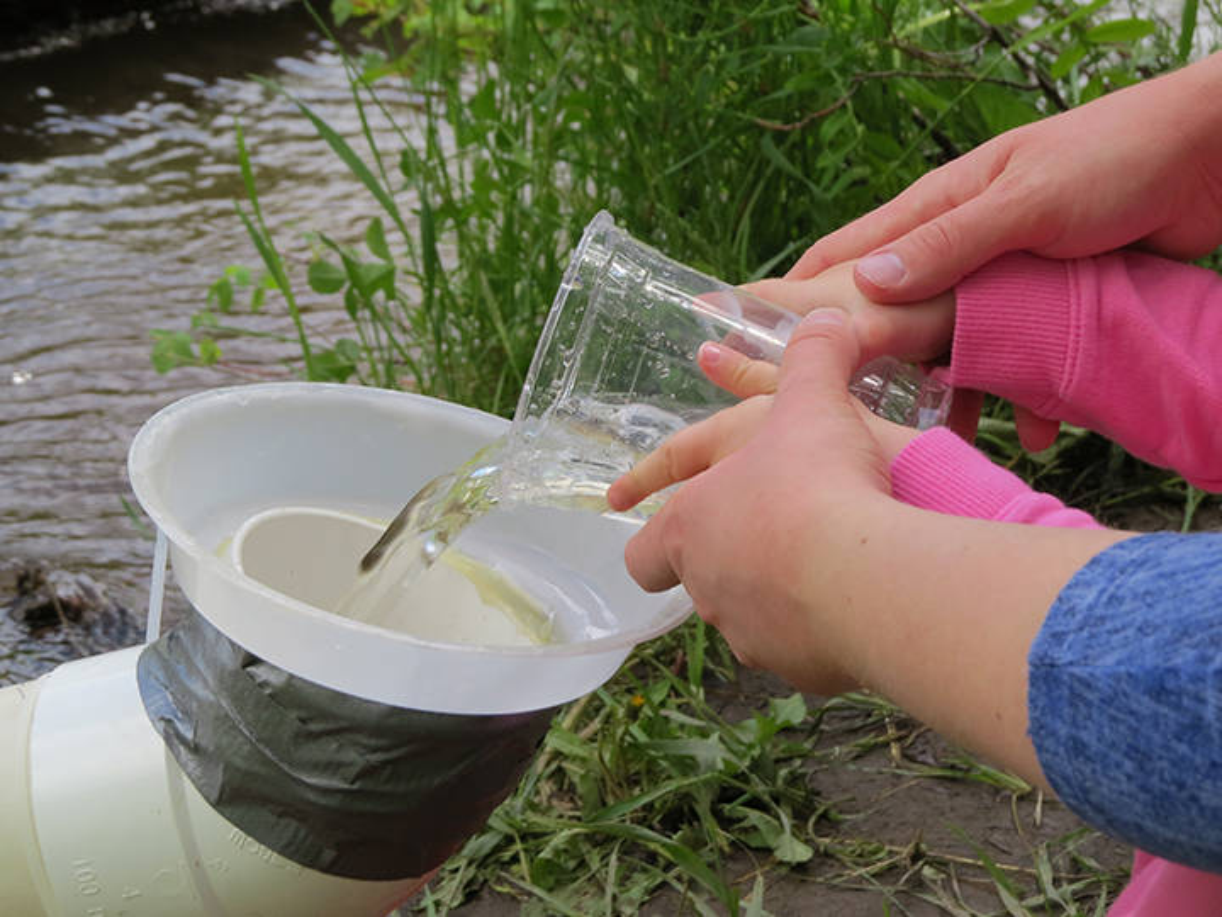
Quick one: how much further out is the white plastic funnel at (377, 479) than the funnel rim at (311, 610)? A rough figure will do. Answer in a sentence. My estimate is 6 in.
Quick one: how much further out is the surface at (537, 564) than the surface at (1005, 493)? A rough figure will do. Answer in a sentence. My estimate is 7 in.
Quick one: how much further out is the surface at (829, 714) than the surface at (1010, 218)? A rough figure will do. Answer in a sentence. My estimate is 7 in.
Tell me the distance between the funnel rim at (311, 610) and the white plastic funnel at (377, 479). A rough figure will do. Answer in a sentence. I'd say 6 in.
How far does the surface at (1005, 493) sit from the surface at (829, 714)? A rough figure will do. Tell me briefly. Just about 12 in.
